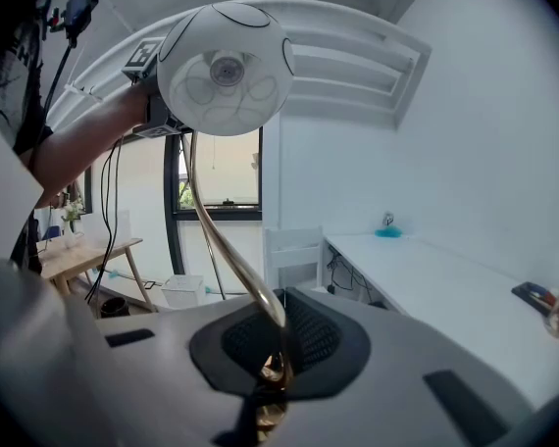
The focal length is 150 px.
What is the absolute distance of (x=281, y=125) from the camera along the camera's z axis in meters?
0.873

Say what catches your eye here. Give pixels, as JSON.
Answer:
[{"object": "globe", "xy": [225, 70]}, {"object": "stem", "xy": [221, 245]}]

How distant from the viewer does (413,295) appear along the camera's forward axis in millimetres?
311

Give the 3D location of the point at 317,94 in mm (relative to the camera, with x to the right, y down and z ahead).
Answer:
(263, -911, 824)

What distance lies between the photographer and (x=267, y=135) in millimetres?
850

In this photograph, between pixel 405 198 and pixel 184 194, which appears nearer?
pixel 405 198

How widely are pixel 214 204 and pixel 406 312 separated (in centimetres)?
156.8

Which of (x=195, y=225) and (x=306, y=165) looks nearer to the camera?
(x=306, y=165)

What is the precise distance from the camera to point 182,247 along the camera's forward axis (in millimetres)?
1317

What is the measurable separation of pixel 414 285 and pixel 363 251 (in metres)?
0.332

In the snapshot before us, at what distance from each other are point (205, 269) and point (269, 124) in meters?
1.375

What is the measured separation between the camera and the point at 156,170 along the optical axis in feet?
3.827

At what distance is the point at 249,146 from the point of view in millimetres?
1285

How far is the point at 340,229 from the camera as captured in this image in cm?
100.1

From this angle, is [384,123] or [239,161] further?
[239,161]

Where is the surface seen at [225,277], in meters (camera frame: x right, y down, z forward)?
(-0.533, 0.534, 1.363)

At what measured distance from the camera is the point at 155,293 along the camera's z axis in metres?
1.258

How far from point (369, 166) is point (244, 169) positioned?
1.067 m
